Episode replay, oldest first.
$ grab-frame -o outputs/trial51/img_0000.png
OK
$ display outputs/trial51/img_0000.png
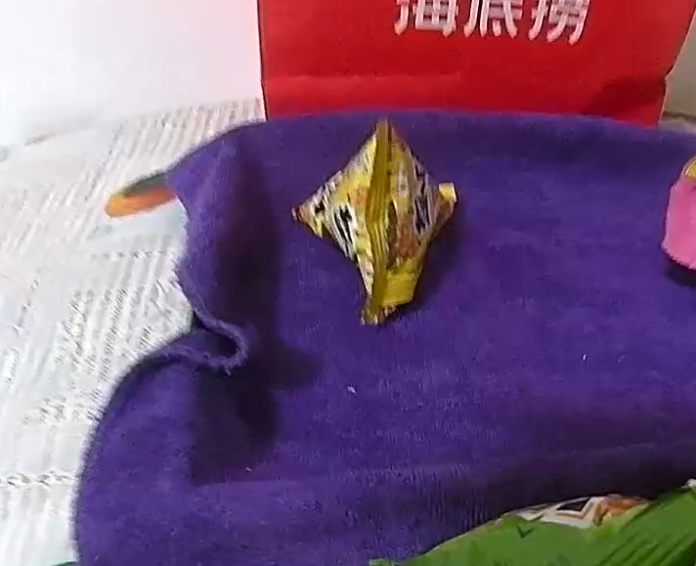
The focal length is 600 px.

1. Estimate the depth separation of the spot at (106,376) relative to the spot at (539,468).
around 3 inches
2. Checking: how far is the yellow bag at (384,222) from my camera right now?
around 8 inches
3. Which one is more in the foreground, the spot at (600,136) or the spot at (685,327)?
the spot at (685,327)
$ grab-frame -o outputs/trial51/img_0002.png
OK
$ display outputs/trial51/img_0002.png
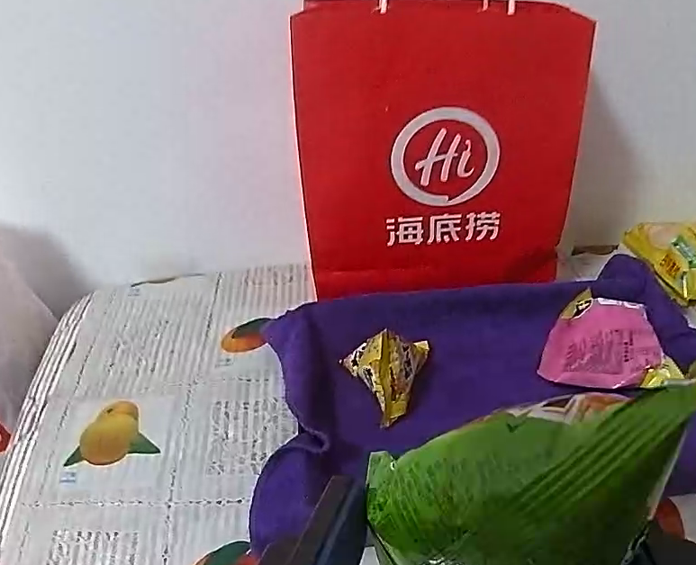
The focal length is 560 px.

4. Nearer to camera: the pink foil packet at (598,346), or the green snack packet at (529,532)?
the green snack packet
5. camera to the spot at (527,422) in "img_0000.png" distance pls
around 7 inches
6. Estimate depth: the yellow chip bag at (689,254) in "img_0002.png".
around 19 inches
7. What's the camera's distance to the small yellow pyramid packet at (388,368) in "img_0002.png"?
around 15 inches
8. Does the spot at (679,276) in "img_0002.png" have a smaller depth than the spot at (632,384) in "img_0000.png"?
no
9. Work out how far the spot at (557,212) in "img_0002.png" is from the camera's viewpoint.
around 18 inches
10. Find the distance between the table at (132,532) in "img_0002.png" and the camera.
around 13 inches
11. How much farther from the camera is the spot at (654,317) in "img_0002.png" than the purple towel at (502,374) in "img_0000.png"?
9 inches
